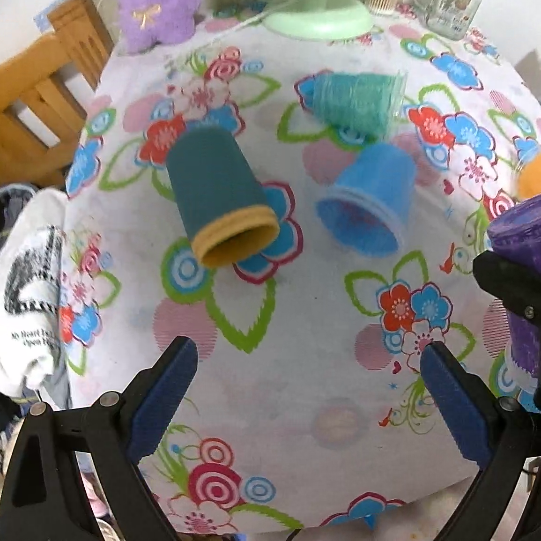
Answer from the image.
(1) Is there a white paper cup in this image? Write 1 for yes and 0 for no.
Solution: 0
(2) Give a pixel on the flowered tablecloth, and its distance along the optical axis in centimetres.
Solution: (304, 330), 22.5 cm
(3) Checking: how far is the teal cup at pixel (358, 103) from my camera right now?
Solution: 22.5 cm
